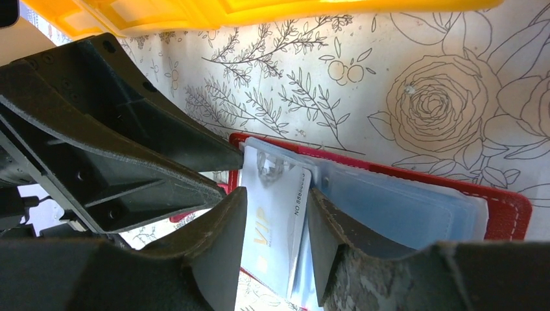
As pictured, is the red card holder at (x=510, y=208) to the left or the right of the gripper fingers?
right
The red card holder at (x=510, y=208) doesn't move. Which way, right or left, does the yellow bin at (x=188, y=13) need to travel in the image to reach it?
right
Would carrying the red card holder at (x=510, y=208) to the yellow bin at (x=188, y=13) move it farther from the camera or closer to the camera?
farther
